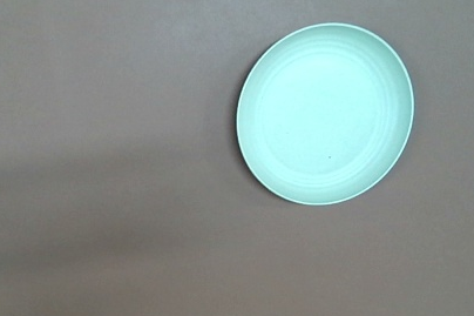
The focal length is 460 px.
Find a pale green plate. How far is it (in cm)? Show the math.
Pixel: (326, 100)
Opposite edges: (325, 24), (325, 203)
Size in the image = 203 − 24 = 179 px
Actual size ≈ 22.5 cm
Depth = focal length × actual size / size in the image = 460 × 22.5 / 179 = 57.8 cm
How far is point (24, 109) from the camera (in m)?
0.58
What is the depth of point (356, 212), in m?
0.63
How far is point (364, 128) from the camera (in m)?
0.59
